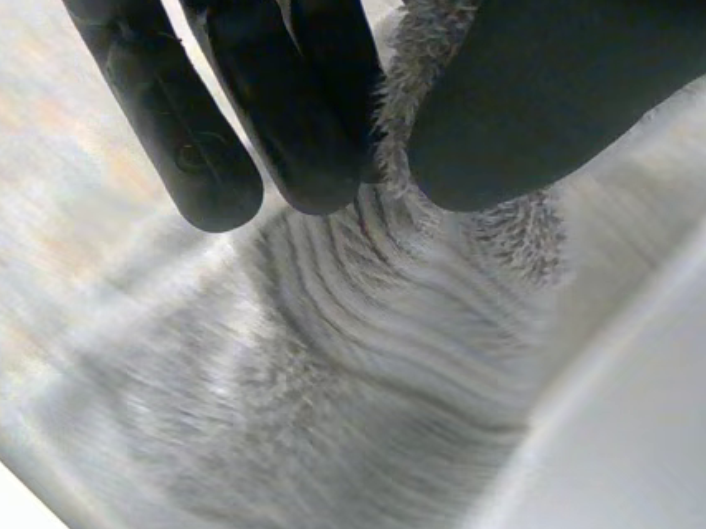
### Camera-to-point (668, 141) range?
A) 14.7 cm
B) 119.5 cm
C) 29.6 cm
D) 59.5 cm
D) 59.5 cm

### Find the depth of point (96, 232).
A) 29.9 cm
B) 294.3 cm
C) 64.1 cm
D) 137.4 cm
C) 64.1 cm

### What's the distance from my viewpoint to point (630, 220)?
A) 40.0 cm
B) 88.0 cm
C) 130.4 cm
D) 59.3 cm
D) 59.3 cm

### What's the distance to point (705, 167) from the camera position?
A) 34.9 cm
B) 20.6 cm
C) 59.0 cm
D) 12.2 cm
C) 59.0 cm

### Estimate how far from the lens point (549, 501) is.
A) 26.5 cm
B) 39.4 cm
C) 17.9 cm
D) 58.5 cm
D) 58.5 cm

